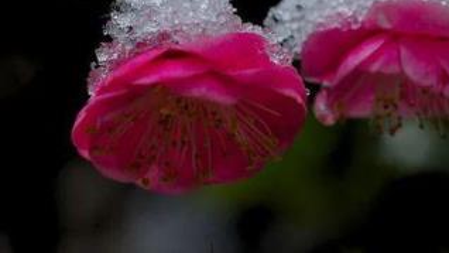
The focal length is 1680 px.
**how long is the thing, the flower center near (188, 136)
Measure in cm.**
around 1.9 cm

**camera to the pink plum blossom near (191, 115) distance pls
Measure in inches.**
around 7.3 in

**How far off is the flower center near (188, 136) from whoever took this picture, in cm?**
around 18.5 cm

